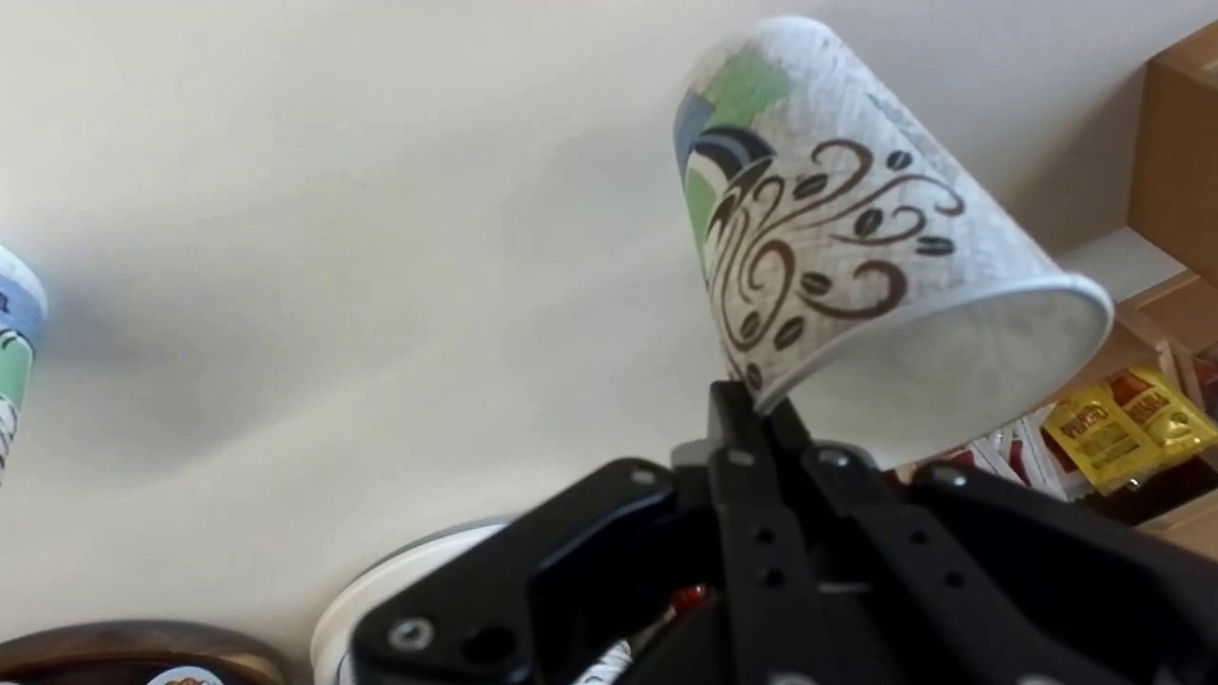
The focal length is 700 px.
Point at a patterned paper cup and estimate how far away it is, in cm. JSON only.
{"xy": [919, 269], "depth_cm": 12.7}
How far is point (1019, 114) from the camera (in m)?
0.318
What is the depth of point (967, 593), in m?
0.084
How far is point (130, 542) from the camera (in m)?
0.344
